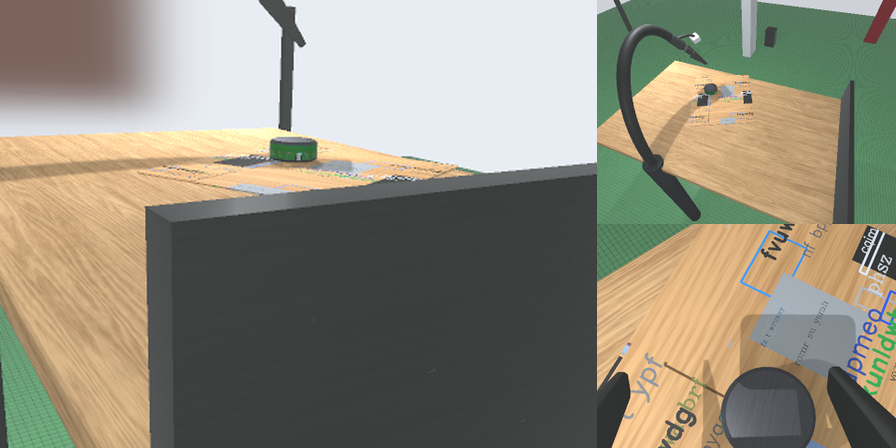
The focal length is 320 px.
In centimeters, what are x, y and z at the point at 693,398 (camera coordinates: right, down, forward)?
(-5.3, 6.2, 31.7)

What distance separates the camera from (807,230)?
0.382 m

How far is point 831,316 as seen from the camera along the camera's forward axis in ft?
1.165

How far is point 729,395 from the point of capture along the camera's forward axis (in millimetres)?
287

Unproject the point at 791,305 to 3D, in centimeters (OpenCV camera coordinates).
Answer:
(4.9, -3.3, 35.4)

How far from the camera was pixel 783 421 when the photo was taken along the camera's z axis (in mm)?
285

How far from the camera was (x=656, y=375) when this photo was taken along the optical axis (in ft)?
1.046

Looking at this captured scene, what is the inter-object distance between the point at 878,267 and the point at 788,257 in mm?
105

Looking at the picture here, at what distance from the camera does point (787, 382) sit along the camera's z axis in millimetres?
295

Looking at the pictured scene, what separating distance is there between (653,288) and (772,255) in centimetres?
13.9

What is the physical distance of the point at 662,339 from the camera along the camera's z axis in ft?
1.081

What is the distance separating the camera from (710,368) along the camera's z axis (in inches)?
12.85

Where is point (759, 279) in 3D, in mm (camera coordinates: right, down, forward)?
(15, -63, 359)

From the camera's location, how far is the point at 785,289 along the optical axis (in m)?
0.358
